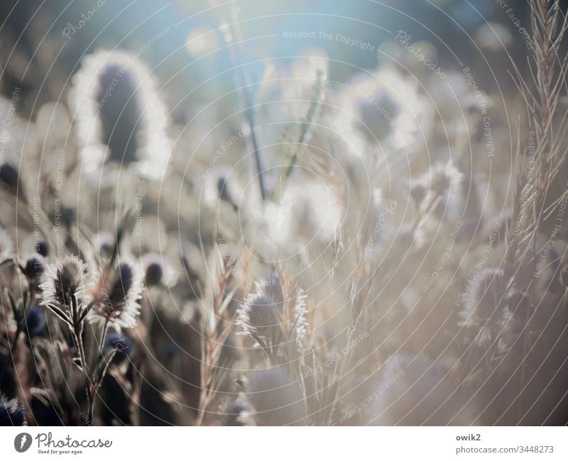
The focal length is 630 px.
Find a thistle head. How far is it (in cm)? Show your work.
Pixel: (118, 295)
Edges: (114, 327), (123, 259)
Apparent size = √((123 − 114)² + (327 − 259)²) = 69 px
Actual size ≈ 1.7 cm
Distance = focal length × actual size / apparent size = 630 × 1.7 / 69 = 15.5 cm
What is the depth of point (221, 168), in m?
0.159
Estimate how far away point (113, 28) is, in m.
0.158
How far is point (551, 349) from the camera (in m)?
0.165
